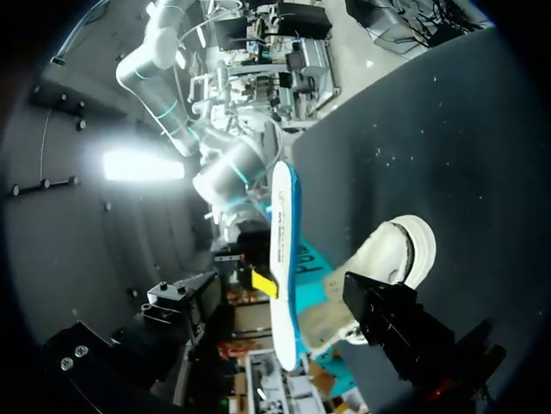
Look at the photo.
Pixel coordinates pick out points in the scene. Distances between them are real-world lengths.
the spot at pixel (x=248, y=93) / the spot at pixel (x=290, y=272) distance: 164.9 inches
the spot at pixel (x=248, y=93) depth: 130.8 inches
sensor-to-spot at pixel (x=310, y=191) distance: 23.3 inches
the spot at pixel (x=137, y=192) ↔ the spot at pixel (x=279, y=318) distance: 138.9 inches
